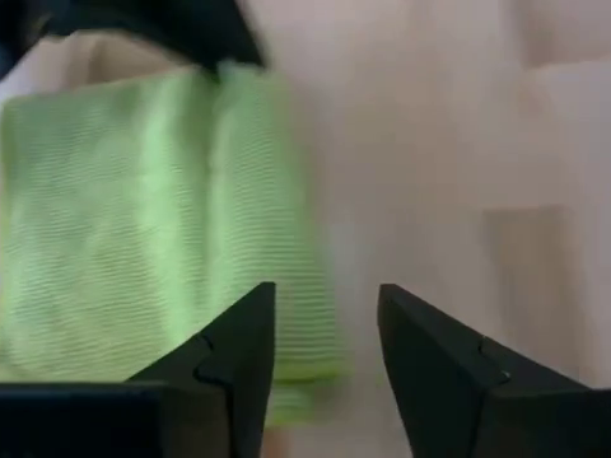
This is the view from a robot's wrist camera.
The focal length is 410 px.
<question>please estimate depth for the surface at (476, 420)</question>
<answer>0.062 m</answer>
<question>Measure the straight-line distance from the surface at (500, 202) to the surface at (404, 234).</question>
<answer>0.039 m</answer>
<question>distance from camera to the surface at (500, 202)?</question>
<answer>0.158 m</answer>
<question>Who's farther from the camera here, the surface at (457, 438) or the surface at (404, 234)?</question>
<answer>the surface at (404, 234)</answer>
<question>Kindly provide the distance between the surface at (476, 420) and the surface at (457, 438).</question>
<answer>0.008 m</answer>
<question>Of the two, the surface at (303, 316) and the surface at (581, 195), which one is farther back?</question>
<answer>the surface at (581, 195)</answer>
<question>Give me the direct distance from the surface at (581, 195) to the surface at (303, 316).</question>
<answer>0.115 m</answer>
